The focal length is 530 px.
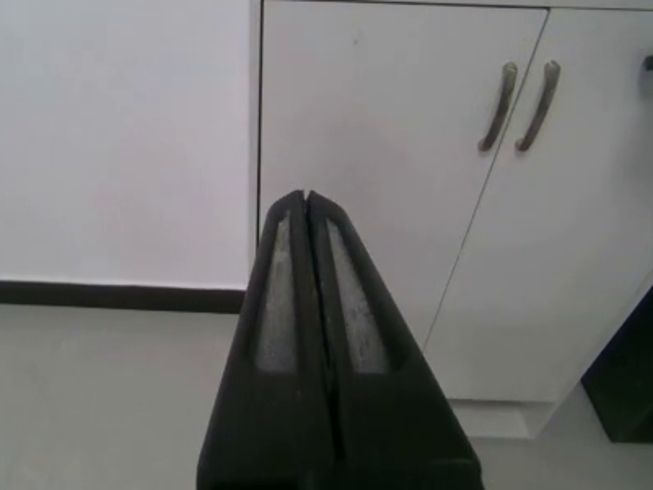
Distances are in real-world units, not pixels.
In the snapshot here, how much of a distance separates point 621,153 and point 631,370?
48.5 cm

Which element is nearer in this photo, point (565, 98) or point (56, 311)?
point (565, 98)

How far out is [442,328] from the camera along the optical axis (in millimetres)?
703

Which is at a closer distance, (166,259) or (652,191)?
(652,191)

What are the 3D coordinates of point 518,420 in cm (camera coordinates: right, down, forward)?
(31.5, 29.2, 93.8)

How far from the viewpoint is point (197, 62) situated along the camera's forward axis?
2.241 feet

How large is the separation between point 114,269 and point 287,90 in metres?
0.628

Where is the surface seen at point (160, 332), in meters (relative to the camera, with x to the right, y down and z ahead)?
(-0.310, 0.164, 0.972)

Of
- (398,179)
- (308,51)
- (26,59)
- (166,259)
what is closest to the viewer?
(308,51)

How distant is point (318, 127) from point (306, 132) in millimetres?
11

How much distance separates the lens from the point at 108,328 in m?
0.963

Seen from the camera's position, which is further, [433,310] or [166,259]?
[166,259]

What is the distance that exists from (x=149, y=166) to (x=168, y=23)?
0.226 m

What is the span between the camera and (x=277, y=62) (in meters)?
0.426

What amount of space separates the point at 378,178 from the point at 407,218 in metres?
0.065

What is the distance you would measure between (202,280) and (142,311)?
0.143m

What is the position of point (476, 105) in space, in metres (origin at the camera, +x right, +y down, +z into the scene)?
(0.128, -0.121, 0.478)

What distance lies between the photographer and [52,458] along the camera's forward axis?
0.800 m

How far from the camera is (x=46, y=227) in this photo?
857 mm

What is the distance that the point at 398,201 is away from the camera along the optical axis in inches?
21.51

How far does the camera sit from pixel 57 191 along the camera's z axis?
80.8 centimetres

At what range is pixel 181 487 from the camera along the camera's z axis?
0.797 m

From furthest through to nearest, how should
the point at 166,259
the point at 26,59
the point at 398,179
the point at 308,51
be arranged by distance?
1. the point at 166,259
2. the point at 26,59
3. the point at 398,179
4. the point at 308,51
